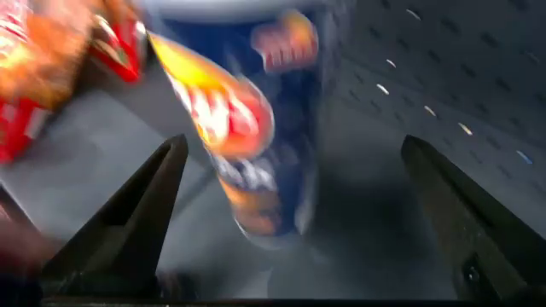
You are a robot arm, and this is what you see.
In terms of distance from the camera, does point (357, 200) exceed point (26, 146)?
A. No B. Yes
A
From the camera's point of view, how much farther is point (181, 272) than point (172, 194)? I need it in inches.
4 inches
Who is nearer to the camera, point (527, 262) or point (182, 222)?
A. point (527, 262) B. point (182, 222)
A
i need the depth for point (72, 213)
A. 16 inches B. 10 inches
B
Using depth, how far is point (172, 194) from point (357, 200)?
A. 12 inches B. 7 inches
B
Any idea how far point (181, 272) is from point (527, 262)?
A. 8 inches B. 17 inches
A
